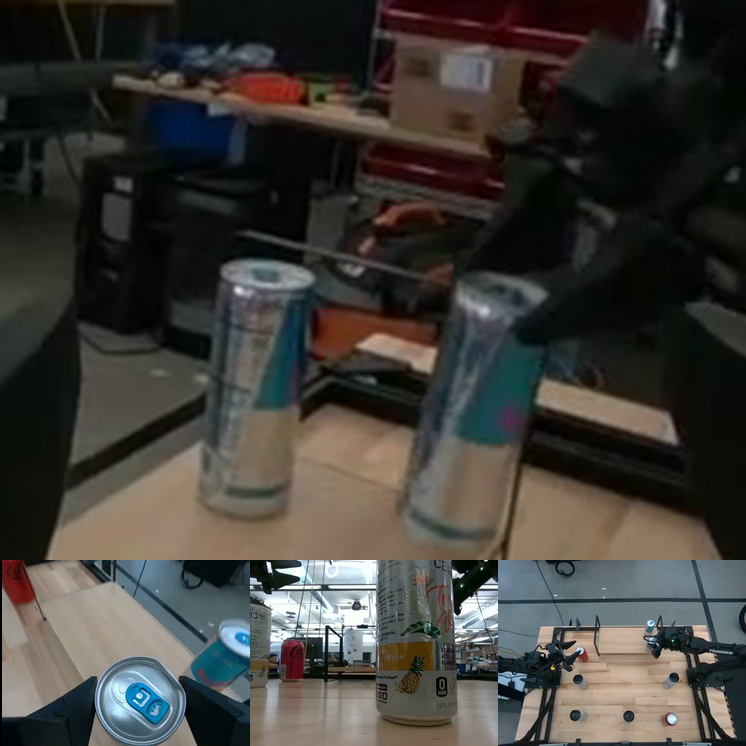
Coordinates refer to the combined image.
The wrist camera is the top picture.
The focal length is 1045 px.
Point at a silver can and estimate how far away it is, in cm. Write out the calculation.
Pixel: (470, 406)
Opposite edges: (427, 396), (526, 423)
Apparent span = √((526 − 427)² + (423 − 396)²) = 103 px
Physical span ≈ 5.1 cm
Distance = focal length × physical span / apparent span = 1045 × 5.1 / 103 = 51.7 cm
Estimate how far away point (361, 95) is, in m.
3.50
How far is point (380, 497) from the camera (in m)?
0.62
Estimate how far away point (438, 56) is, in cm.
313.0
